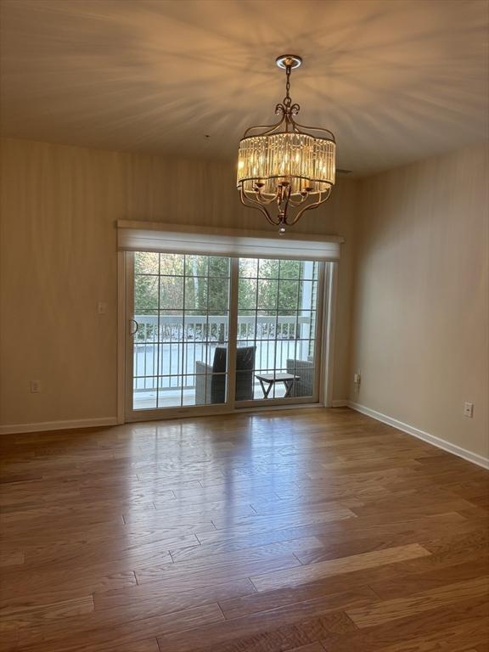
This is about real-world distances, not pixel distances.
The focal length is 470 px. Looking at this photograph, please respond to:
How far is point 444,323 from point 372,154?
5.40 ft

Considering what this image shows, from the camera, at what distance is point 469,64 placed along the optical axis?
8.16ft

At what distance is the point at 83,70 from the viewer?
270 cm

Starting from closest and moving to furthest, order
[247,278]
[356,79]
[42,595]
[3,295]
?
1. [42,595]
2. [356,79]
3. [3,295]
4. [247,278]

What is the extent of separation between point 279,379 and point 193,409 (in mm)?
1059

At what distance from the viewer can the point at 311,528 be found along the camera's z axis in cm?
281

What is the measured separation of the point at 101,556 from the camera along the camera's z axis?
2.47 meters

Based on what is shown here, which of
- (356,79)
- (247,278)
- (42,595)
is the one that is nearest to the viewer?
(42,595)

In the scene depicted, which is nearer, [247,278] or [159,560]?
[159,560]

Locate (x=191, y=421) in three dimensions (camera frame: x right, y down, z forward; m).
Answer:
(-0.55, 0.98, 4.88)

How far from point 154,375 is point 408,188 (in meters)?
3.15

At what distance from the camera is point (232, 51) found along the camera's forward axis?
2451 millimetres

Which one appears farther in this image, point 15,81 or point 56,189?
point 56,189

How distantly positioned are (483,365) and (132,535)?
9.71ft

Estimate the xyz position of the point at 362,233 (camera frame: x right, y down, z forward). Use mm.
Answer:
(1328, -1041, 5348)

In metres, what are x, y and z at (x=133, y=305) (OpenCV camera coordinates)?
(-1.10, -0.21, 4.70)

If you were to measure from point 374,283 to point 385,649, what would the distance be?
3798mm

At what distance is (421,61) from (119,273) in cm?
311

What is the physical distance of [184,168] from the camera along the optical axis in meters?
4.72

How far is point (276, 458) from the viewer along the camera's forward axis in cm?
390

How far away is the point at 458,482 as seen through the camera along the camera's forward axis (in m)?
3.52

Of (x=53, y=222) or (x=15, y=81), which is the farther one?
(x=53, y=222)

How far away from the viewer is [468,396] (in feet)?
13.1
